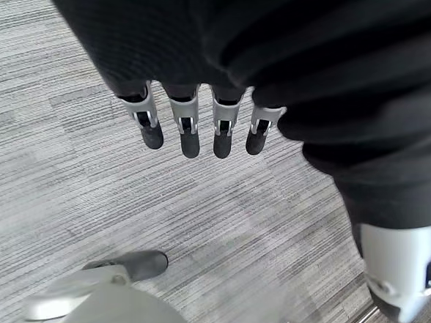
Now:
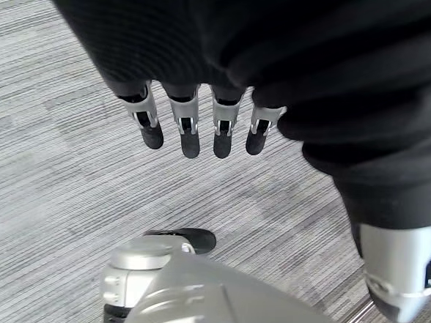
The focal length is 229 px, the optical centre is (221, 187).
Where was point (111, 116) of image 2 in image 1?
[118, 117]
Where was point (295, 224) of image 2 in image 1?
[295, 233]
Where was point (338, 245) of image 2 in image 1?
[335, 256]
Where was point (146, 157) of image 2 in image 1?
[152, 160]
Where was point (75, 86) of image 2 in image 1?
[82, 84]
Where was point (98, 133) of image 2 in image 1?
[104, 134]
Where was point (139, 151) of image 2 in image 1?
[145, 154]
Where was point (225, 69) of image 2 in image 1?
on the gripper
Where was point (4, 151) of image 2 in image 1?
[4, 147]
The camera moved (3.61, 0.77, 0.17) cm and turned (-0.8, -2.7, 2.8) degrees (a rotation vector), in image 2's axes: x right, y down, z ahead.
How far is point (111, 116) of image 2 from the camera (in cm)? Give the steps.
Match in image 1: (118, 117)
Lens distortion: small
Without the rotation = (118, 117) rotated by (0.8, 2.7, -2.8) degrees = (127, 120)
Parallax in x = 127 − 111 = 16 px
Pixels from centre = 127 − 221 = -94 px
Depth = (focal length × move right − pixels from centre × move ahead) / parallax = (229 × 3.61 − (-94) × 0.17) / 16 = (826.69 − (-15.98)) / 16 = 842.67 / 16 = 52.7 cm
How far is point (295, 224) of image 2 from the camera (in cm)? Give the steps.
Match in image 1: (295, 233)
Lens distortion: small
Without the rotation = (295, 233) rotated by (0.8, 2.7, -2.8) degrees = (309, 226)
Parallax in x = 309 − 295 = 14 px
Pixels from centre = 309 − 221 = 88 px
Depth = (focal length × move right − pixels from centre × move ahead) / parallax = (229 × 3.61 − 88 × 0.17) / 14 = (826.69 − 14.96) / 14 = 811.73 / 14 = 58.0 cm
